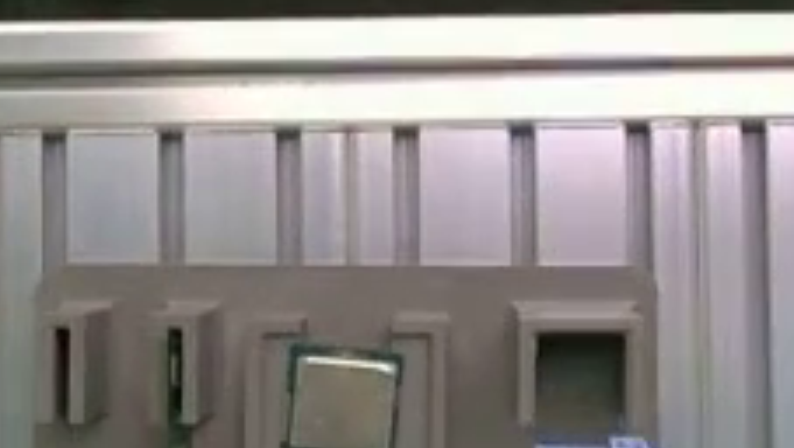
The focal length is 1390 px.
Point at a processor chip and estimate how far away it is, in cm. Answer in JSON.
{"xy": [337, 386], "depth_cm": 44.6}
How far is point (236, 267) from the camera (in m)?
0.460
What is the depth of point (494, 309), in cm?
46.1
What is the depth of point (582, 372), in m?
0.463
